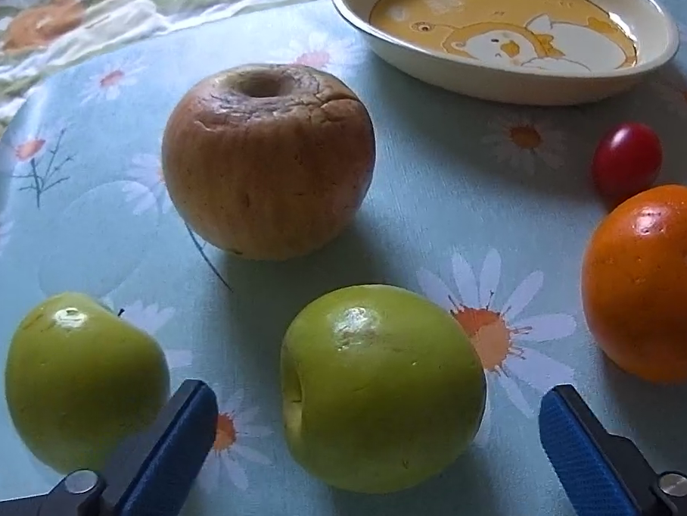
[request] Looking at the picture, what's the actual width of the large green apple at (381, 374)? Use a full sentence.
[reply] The width of the large green apple at (381, 374) is 4.8 centimetres.
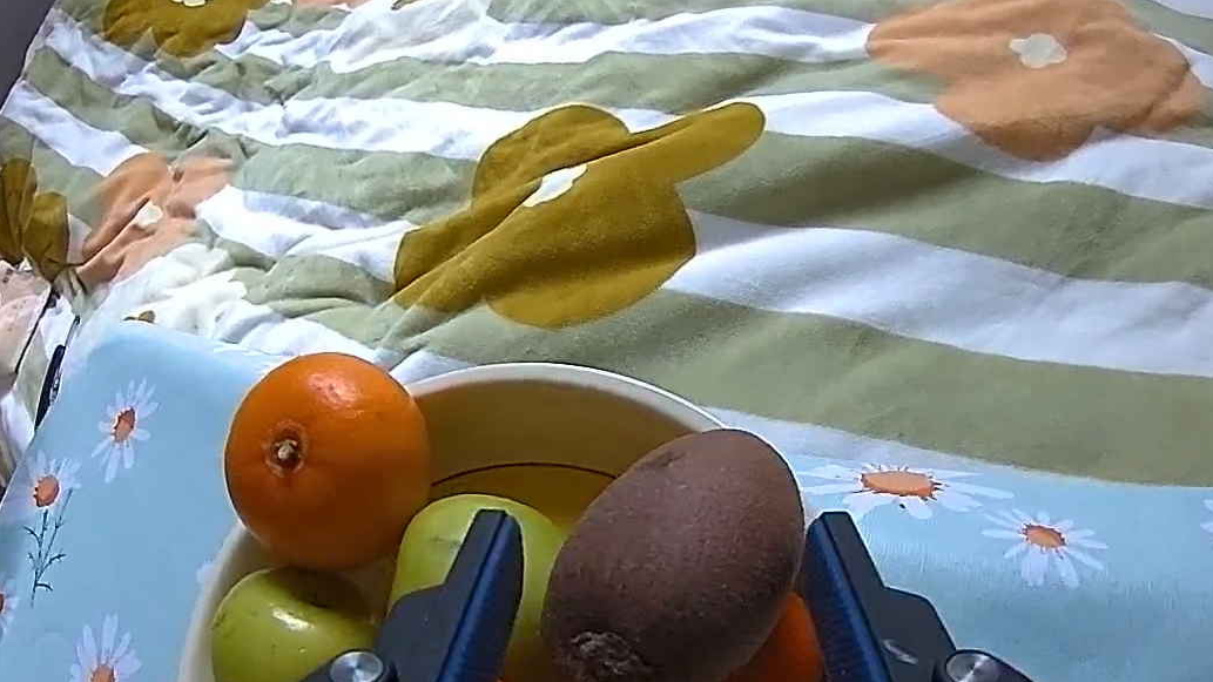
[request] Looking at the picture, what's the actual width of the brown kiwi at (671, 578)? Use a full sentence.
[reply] The width of the brown kiwi at (671, 578) is 3.8 centimetres.
